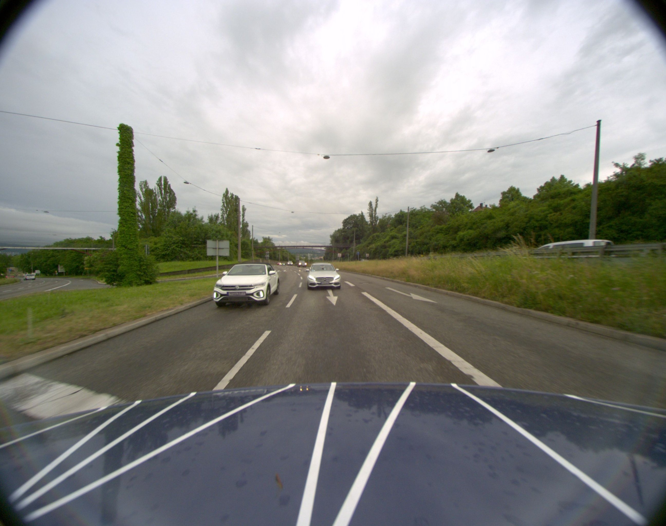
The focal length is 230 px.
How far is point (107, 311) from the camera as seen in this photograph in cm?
777

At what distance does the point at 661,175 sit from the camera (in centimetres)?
1805

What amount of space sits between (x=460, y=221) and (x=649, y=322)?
151 ft

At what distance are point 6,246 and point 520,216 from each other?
100517 mm

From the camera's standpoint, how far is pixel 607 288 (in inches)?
225

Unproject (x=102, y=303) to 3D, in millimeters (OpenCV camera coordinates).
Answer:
(-9399, 1549, 9485)

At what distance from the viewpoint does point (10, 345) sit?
15.6 ft

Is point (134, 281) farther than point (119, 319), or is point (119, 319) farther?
point (134, 281)

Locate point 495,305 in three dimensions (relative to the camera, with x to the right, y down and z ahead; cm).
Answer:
(524, 130, 760)

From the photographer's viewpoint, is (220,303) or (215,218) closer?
(220,303)

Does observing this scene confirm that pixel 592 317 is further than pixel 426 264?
No

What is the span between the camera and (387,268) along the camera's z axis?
2139cm

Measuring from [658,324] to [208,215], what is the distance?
51656 millimetres

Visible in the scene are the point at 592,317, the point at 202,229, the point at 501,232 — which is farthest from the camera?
the point at 202,229

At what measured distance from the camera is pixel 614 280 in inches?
223

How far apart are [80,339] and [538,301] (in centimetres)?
1111

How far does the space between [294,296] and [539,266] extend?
10082mm

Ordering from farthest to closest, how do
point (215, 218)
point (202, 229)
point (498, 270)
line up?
point (215, 218) > point (202, 229) > point (498, 270)

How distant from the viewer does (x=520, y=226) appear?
2705 cm

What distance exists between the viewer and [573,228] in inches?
852

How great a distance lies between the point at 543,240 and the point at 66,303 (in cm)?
3613

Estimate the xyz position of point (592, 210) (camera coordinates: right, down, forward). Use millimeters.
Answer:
(21187, -4471, 19196)

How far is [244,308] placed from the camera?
27.5ft
